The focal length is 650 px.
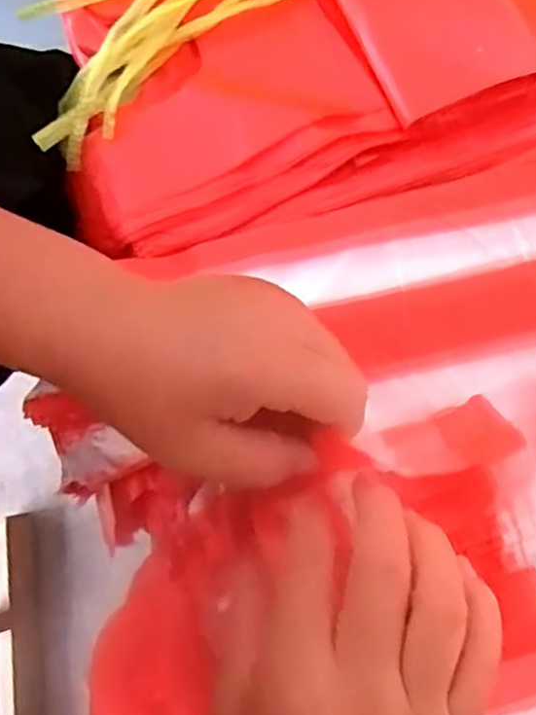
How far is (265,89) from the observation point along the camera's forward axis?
406 mm

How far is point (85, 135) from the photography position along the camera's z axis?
415 mm

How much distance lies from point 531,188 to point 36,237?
26.8cm

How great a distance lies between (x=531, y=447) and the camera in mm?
286

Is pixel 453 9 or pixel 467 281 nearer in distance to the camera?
pixel 467 281

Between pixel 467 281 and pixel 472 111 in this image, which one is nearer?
pixel 467 281

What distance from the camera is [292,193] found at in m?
0.402

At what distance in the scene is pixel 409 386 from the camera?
0.347 metres

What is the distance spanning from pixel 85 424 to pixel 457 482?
0.620ft

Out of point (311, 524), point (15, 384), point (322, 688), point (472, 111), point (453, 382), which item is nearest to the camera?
point (322, 688)

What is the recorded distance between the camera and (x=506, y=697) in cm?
32.2

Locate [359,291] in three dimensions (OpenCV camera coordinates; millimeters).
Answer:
(51, -38, 355)

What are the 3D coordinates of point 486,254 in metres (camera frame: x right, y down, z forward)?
(0.124, -0.058, 0.349)

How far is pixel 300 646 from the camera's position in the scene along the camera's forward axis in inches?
10.05

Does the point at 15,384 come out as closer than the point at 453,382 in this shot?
No

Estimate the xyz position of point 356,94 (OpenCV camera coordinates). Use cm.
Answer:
(5.7, -17.1, 39.5)

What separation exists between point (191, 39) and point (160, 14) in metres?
0.025

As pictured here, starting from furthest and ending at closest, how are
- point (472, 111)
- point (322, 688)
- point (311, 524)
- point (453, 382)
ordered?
point (472, 111), point (453, 382), point (311, 524), point (322, 688)

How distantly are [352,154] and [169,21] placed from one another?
0.151 m

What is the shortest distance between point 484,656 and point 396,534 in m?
0.054

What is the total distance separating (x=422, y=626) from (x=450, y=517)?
5.7 centimetres

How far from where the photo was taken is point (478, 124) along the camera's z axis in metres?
0.390

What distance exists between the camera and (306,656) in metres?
0.253
